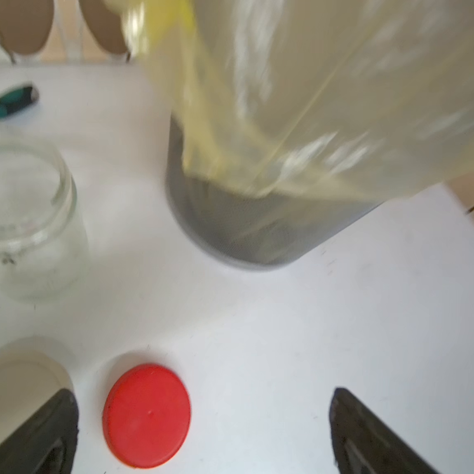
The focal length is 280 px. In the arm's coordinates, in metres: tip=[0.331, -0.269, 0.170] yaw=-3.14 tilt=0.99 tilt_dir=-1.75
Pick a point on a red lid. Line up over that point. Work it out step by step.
Red lid: pixel (146, 414)
Where the gripper would land: (154, 405)
Offset right in the image ~ -0.006 m
Offset up in the image ~ -0.007 m
Image right, in the arm's axes = (cos(yaw), sin(yaw)) = (cos(-3.14), sin(-3.14)) = (-1.000, -0.002)
Image up, in the arm's axes = (-sin(yaw), cos(yaw)) = (0.002, -1.000)
Move = offset right * image right + offset up * image up = -0.006 * (-1.000, -0.002) + (-0.007) * (0.002, -1.000) = (0.006, 0.007) m
New position = tip + move = (0.331, -0.269) + (0.006, 0.007) = (0.337, -0.262) m
Distance to move = sqrt(0.006**2 + 0.007**2) = 0.009 m
Lined up to begin with (within 0.02 m)? 0.009 < 0.02, so yes
